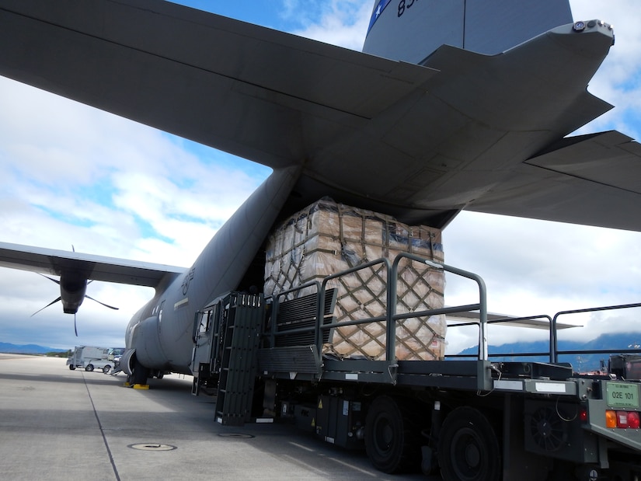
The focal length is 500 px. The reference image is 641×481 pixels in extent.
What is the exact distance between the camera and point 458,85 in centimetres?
555

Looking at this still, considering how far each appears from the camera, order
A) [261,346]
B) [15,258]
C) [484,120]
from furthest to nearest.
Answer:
[15,258]
[261,346]
[484,120]

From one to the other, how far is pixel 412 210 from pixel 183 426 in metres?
5.41

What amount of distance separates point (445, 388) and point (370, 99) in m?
3.38

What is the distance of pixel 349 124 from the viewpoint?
6625 millimetres

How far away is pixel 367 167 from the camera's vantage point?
7.39 meters

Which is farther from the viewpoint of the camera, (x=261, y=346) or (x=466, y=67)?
(x=261, y=346)

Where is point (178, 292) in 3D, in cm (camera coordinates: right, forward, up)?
(-411, 1452, -151)

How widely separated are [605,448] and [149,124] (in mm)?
6353

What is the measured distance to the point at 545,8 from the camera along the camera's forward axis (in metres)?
5.40

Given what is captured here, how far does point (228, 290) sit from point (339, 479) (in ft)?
20.2

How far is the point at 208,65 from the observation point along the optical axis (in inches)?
225

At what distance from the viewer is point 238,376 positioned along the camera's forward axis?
8.35 meters

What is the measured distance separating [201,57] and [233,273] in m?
5.63

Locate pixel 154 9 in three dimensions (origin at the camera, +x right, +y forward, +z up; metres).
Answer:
(-1.63, 4.91, 2.26)

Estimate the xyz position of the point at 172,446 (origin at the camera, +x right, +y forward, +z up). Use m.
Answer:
(-1.96, 6.64, -2.72)

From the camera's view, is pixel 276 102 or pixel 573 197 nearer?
pixel 276 102

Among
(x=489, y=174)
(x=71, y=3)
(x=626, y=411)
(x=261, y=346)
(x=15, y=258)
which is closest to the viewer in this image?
(x=626, y=411)

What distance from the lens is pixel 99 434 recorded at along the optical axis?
23.6ft

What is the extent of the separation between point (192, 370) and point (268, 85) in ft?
24.2

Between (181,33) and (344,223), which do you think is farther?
(344,223)

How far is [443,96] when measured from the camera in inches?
226

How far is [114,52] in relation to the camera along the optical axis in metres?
5.61
